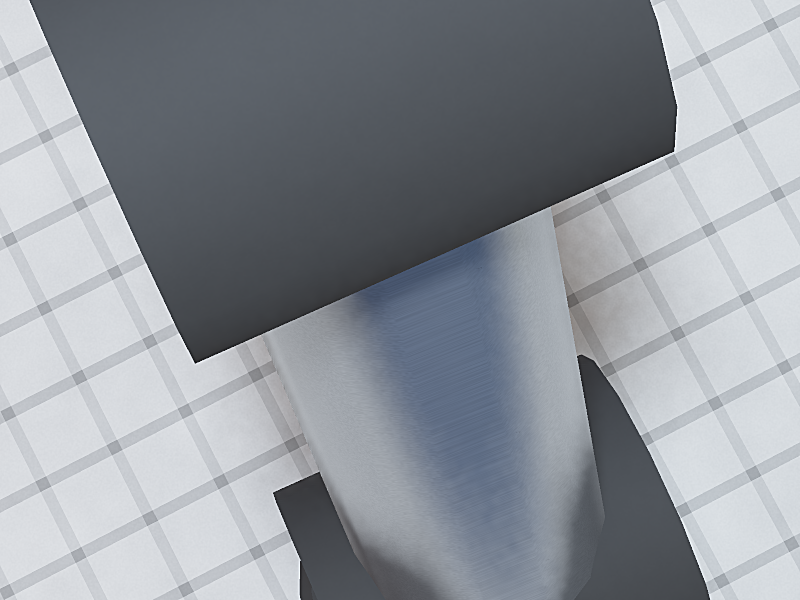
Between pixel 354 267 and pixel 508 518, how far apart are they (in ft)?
0.500

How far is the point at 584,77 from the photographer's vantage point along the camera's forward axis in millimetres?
403

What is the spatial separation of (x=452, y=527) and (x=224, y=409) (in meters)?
0.262

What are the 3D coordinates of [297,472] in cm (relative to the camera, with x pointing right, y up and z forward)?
(-3.4, -5.8, 79.9)

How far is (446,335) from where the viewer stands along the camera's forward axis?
0.471 meters

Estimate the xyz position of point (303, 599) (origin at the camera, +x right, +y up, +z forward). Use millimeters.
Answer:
(-31, -95, 761)

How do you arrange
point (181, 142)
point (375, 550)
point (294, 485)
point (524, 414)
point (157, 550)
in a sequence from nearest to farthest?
point (181, 142) → point (524, 414) → point (375, 550) → point (294, 485) → point (157, 550)

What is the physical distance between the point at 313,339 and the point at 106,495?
337 mm

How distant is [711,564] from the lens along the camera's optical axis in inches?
31.31

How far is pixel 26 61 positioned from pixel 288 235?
1.432 ft

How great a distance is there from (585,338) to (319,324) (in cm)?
35.0

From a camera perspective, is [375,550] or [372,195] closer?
[372,195]

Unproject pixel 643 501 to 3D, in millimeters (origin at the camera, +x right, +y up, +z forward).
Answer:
(63, -52, 622)

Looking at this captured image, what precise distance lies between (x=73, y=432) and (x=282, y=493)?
16.5 centimetres

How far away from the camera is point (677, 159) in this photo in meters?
0.816

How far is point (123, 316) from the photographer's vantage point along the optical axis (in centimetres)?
80.7

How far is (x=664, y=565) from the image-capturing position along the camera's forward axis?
0.624 m

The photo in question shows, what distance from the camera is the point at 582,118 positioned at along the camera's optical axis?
40.9 centimetres

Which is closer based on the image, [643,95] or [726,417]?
[643,95]

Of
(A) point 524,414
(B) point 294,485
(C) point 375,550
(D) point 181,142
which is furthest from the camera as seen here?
(B) point 294,485

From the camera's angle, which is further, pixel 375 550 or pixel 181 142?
pixel 375 550

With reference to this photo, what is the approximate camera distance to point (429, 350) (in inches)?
18.67

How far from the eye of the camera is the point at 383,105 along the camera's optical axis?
0.396 metres
